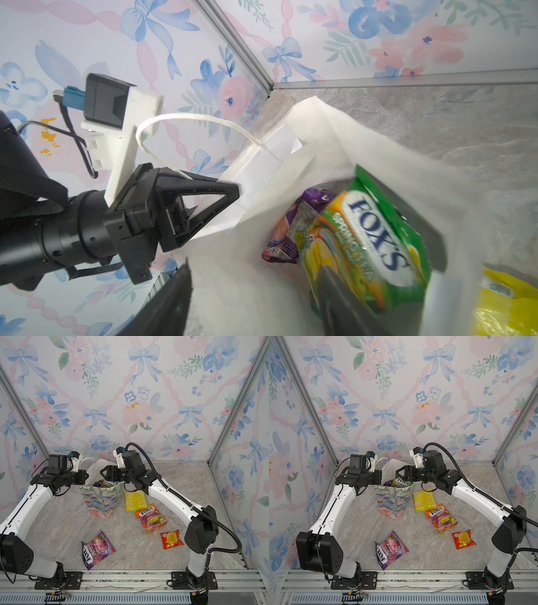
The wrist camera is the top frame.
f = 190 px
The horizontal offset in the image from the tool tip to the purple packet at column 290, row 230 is 5.9 centimeters to the right.
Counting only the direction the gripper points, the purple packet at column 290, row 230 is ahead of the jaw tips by 15.9 centimeters.
